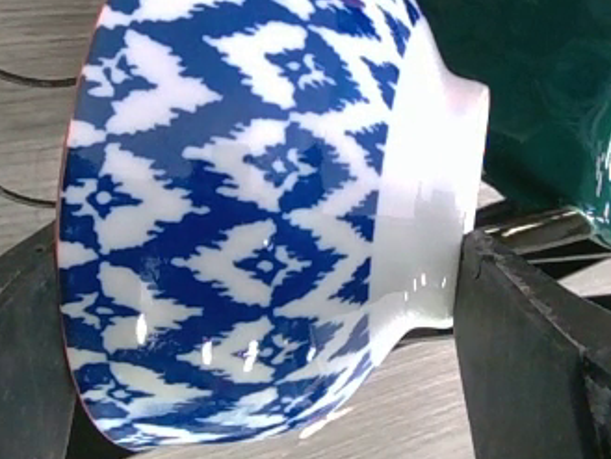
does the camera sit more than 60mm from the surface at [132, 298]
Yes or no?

Yes

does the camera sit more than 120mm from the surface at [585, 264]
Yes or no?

Yes

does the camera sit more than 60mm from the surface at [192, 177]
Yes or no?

Yes

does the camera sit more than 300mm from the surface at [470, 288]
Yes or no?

No

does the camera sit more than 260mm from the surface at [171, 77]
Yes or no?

No

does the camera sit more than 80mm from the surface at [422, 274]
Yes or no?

Yes

